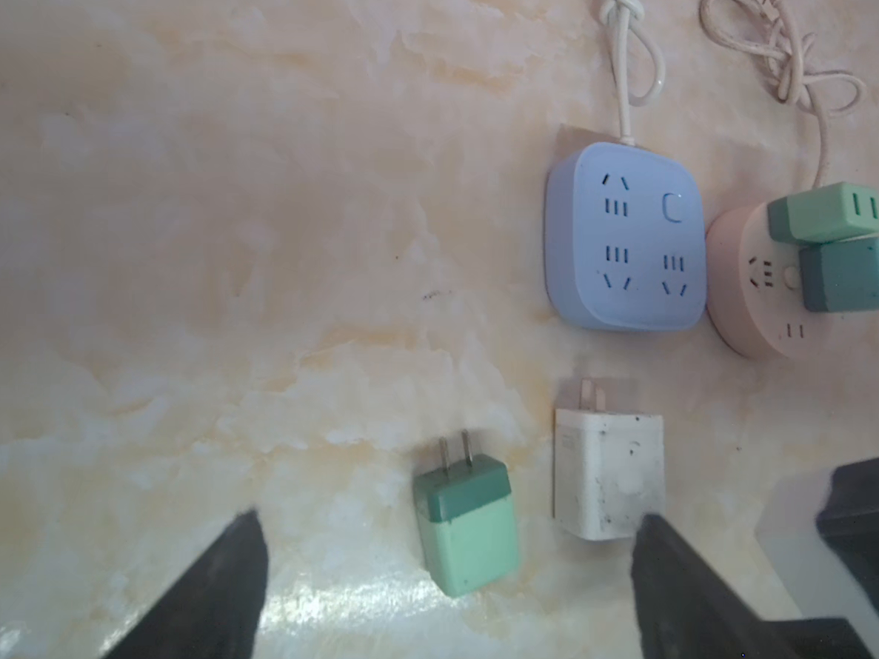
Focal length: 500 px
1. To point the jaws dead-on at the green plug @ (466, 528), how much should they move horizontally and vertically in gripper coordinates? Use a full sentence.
Aligning the claw with the green plug @ (466, 528) in gripper coordinates takes 0.012 metres to the right and 0.111 metres down.
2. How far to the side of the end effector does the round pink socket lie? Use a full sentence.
The off-center distance of the round pink socket from the gripper centerline is 0.206 metres to the right.
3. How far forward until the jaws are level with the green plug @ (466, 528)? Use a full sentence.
Along where the gripper points, the separation between its tips and the green plug @ (466, 528) is 0.086 metres.
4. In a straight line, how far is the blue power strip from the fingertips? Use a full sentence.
Distance from the claw tips to the blue power strip is estimated at 0.218 metres.
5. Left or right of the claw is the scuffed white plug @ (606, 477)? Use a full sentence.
To center on the scuffed white plug @ (606, 477), the arm must translate right.
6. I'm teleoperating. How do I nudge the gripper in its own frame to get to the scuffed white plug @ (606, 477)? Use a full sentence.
The hand-frame displacement from the fingertips to the scuffed white plug @ (606, 477) is 0.084 metres to the right, 0.115 metres down and 0.114 metres forward.
